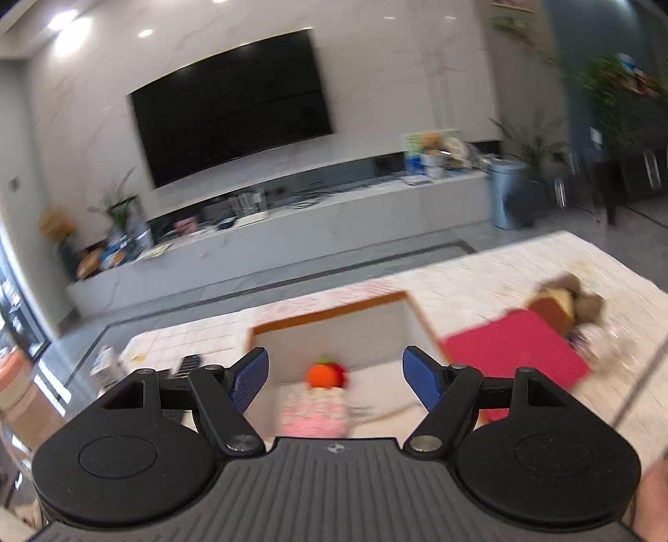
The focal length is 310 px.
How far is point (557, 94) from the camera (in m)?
1.624
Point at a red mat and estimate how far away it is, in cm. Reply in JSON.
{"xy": [514, 348], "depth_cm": 25.9}
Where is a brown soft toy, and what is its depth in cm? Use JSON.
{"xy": [563, 302], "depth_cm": 36.7}
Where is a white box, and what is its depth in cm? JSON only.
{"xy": [355, 329], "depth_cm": 41.2}
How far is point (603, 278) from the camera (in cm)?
46.4
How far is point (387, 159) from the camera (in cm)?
184.0
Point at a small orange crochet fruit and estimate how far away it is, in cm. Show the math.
Location: (323, 375)
Endpoints: (305, 373), (346, 375)
Apparent size = sqrt((346 - 305)^2 + (375 - 373)^2) = 41 px
Actual size ≈ 5.3 cm
Distance from the camera = focal length * actual size / apparent size = 310 * 5.3 / 41 = 40.1 cm
